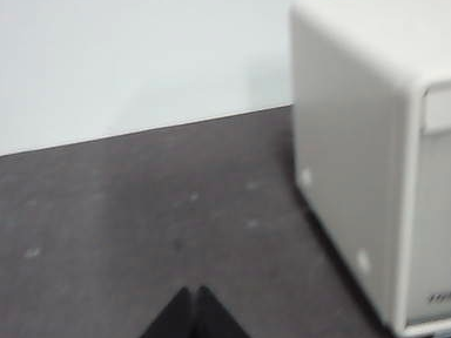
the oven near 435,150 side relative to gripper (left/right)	Right
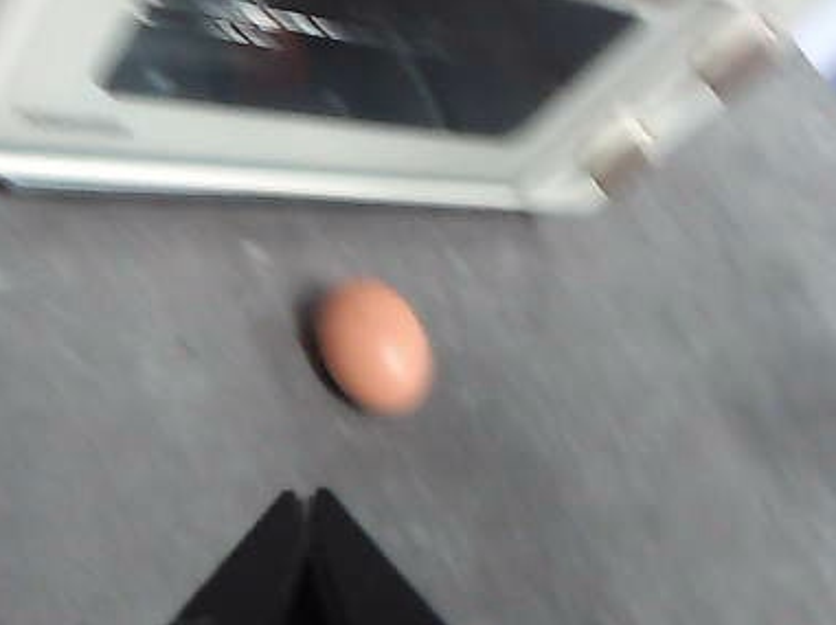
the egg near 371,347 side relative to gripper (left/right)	Right
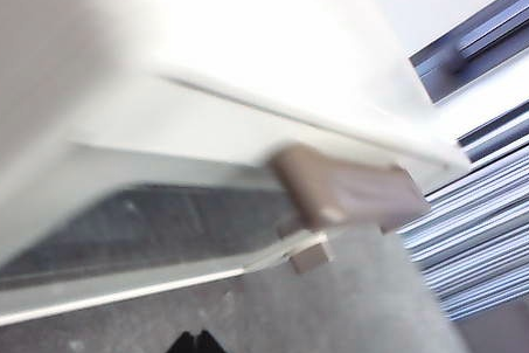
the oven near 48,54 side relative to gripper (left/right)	Left
